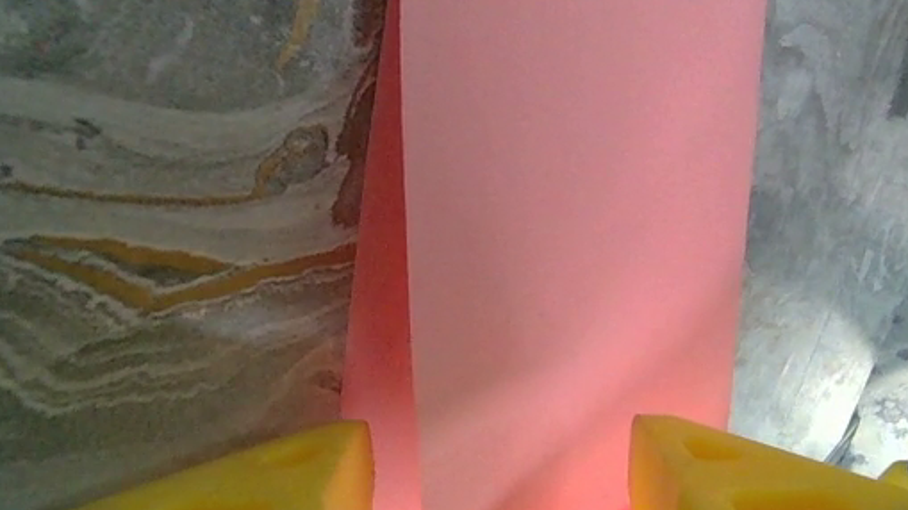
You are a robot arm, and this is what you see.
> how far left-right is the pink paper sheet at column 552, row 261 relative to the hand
0.9 cm right
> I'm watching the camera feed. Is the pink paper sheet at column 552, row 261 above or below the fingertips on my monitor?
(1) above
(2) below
1
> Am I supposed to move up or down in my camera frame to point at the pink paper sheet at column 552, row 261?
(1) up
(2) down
1
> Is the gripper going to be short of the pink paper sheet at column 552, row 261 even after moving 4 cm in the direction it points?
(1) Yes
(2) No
2
